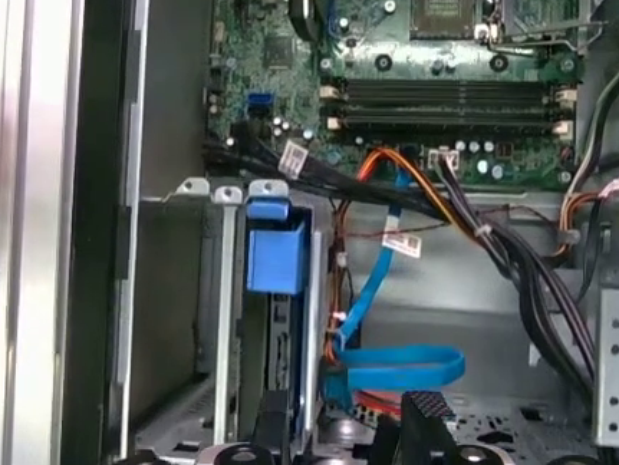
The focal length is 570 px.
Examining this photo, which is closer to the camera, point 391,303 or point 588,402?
point 588,402

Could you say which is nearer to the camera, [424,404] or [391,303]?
[424,404]

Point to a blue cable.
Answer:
[408,362]

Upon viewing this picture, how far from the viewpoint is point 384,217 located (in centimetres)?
33.8

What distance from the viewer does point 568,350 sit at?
26.5 centimetres

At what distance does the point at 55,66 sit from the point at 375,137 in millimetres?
257

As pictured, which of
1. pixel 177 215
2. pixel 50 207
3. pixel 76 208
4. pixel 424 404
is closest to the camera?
pixel 424 404

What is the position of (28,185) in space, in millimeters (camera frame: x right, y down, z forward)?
(-217, -36, 437)

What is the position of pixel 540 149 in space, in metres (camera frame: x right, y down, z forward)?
(0.149, -0.053, 0.362)

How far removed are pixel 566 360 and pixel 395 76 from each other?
0.207m

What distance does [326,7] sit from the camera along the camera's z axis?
0.360m

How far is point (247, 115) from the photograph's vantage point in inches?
15.29

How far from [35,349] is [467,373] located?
31.9 centimetres

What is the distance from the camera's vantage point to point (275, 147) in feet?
1.265

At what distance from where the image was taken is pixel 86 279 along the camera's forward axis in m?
0.241

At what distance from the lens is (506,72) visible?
36.5 centimetres

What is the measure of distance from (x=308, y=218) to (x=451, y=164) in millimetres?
131

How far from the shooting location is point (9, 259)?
17.32 inches
